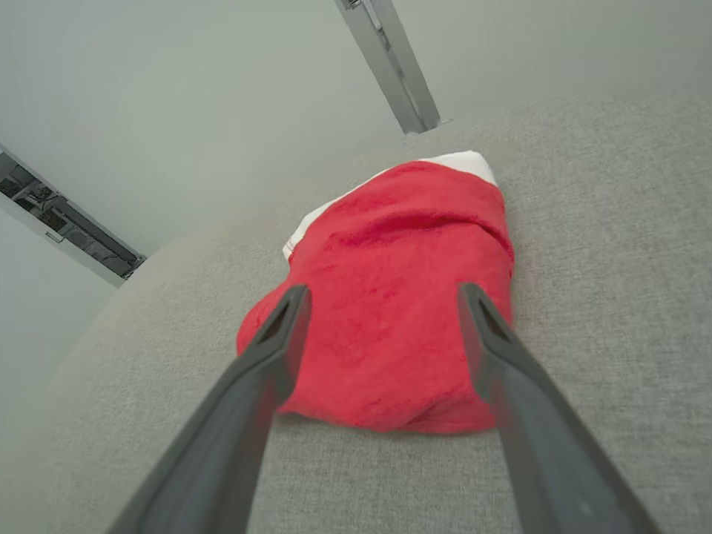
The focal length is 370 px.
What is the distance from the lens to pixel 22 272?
2.769 feet

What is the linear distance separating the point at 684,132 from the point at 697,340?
13.9cm

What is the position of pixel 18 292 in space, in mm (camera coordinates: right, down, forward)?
(-764, 58, 831)

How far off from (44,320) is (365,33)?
94.4 cm

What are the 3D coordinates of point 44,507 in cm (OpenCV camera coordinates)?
(-27.9, 21.6, 32.3)

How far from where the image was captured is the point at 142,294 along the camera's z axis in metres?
0.512

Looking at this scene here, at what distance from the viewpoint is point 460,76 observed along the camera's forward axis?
619 millimetres

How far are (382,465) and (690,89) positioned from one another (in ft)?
0.977

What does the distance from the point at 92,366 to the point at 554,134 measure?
544 millimetres

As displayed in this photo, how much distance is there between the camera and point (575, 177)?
222 millimetres

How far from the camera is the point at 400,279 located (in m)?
0.191

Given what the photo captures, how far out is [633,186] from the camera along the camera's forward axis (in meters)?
0.195

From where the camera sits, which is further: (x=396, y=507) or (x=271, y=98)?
(x=271, y=98)

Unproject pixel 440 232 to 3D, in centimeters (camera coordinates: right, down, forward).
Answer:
(4.6, -1.8, 19.5)

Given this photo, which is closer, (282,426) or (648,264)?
(648,264)

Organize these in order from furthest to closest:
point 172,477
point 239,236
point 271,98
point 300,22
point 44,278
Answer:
point 44,278, point 271,98, point 300,22, point 239,236, point 172,477

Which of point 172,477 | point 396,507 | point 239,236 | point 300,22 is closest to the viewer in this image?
point 172,477

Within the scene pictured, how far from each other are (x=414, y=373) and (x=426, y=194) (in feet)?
0.326

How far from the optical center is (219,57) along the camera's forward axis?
688 millimetres

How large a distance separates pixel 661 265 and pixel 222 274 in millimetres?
370

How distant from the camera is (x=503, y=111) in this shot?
331 mm

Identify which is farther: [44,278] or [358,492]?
[44,278]

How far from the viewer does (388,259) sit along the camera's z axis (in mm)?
200
